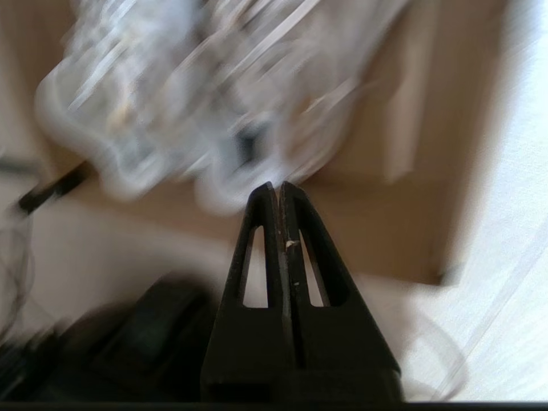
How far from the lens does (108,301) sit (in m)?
0.652

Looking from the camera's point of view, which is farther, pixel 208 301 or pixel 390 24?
pixel 208 301

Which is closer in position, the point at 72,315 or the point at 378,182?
the point at 378,182

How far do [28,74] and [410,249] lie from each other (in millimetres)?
317

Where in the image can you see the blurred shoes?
(200, 92)

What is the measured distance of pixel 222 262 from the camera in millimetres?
465

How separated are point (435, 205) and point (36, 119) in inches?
12.78

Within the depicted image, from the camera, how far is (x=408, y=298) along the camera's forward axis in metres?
0.381

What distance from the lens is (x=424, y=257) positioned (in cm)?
24.4

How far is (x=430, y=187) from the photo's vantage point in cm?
29.1

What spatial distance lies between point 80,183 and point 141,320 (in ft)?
0.594

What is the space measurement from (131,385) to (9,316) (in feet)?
2.319

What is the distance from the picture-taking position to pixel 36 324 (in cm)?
82.7

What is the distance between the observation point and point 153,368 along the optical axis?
1.285 ft

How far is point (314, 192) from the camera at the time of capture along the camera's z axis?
31.4 centimetres

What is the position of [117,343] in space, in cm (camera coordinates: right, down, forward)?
(-18.0, 15.8, 40.7)

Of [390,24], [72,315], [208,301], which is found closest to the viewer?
[390,24]

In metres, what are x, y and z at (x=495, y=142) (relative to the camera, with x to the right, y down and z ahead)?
(0.154, -0.044, 0.267)
